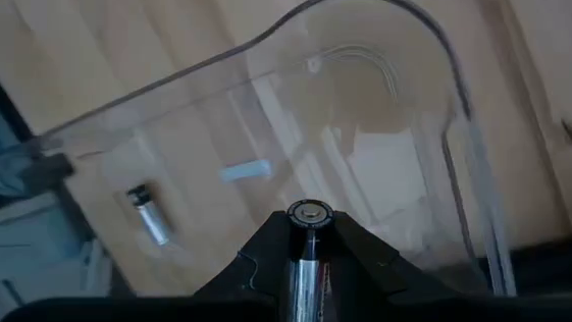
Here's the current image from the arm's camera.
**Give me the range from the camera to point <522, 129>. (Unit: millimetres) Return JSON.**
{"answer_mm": 178}

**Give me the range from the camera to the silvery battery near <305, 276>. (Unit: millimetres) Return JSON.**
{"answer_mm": 94}

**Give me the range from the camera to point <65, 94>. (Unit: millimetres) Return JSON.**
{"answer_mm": 249}

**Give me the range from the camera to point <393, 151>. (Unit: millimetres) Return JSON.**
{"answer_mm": 199}

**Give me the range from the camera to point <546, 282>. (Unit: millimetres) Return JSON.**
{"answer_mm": 191}

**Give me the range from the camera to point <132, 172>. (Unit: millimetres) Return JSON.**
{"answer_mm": 255}

